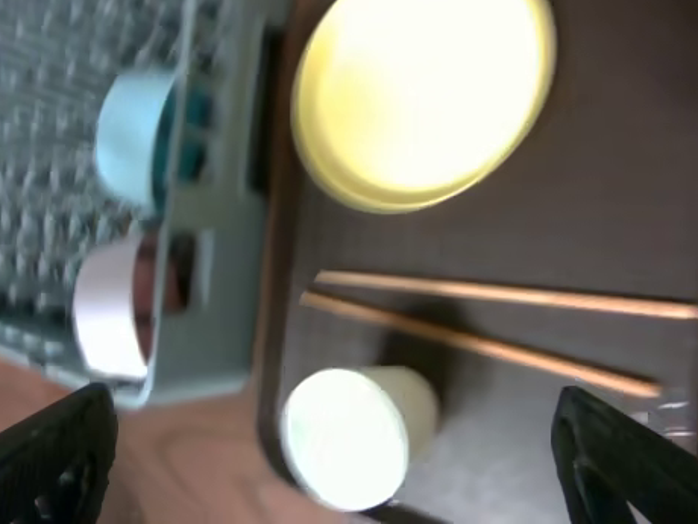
Input: If something struck the black tray near (586, 219) on its right as seen in the photo, would the black tray near (586, 219) move toward the middle or the edge of the frame?
Output: The middle.
Input: Making a two-panel strip of the thin wooden chopstick near (633, 386) and the cup near (357, 427) arranged as they are in the photo, which panel goes on the right, the thin wooden chopstick near (633, 386) or the cup near (357, 427)?
Output: The thin wooden chopstick.
Input: Suppose the gripper grabbed at its current spot and missed the thin wooden chopstick near (633, 386); from the camera's view, was the miss to the right or left of the thin wooden chopstick near (633, 386)?
Output: Left.
